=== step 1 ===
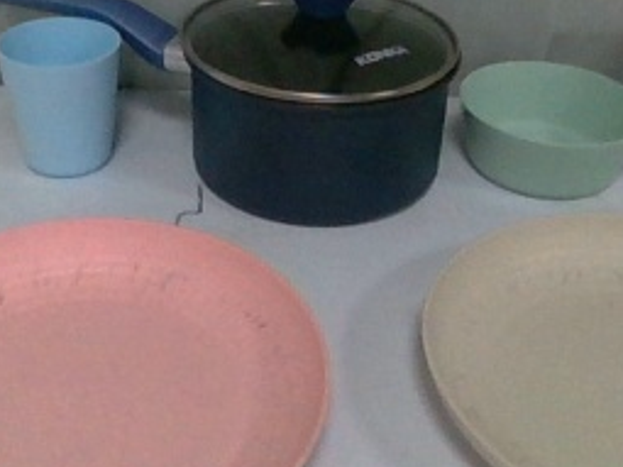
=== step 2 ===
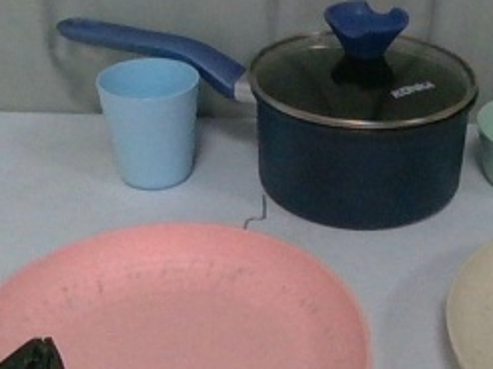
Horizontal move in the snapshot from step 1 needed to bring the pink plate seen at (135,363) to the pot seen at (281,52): right.
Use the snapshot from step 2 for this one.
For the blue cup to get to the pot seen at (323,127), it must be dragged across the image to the right.
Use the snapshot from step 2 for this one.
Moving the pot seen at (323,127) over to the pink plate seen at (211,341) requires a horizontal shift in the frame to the left.
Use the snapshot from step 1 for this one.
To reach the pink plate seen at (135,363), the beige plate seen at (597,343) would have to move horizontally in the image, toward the left.
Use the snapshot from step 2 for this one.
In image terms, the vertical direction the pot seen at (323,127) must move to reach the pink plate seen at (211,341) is down.
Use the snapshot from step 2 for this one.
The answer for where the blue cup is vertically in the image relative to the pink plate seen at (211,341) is up.
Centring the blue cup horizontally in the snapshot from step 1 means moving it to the right.
